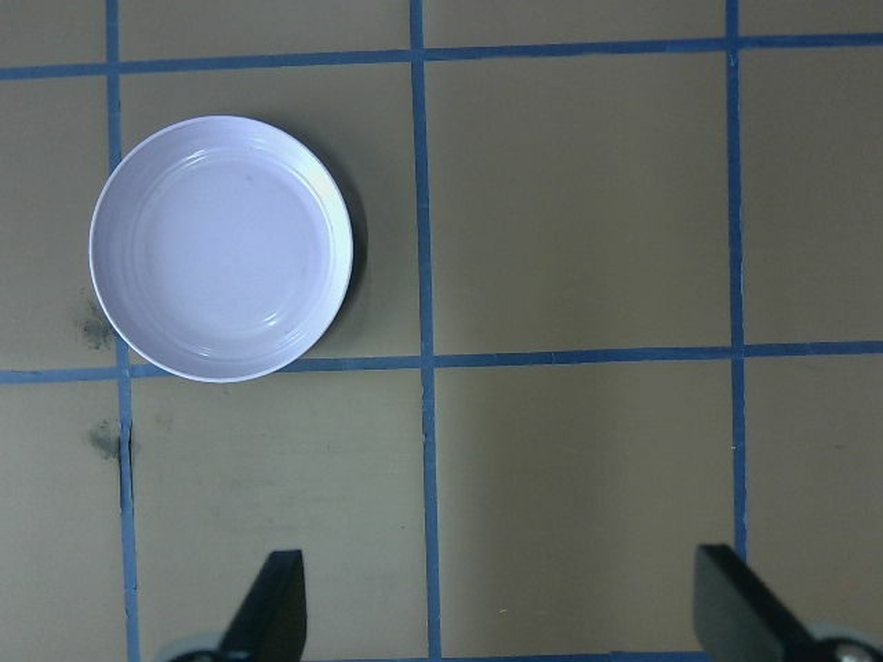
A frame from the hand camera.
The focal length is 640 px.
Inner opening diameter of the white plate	188mm
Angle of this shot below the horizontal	88°
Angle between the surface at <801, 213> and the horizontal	0°
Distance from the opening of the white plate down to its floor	23mm
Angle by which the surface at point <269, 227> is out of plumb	89°
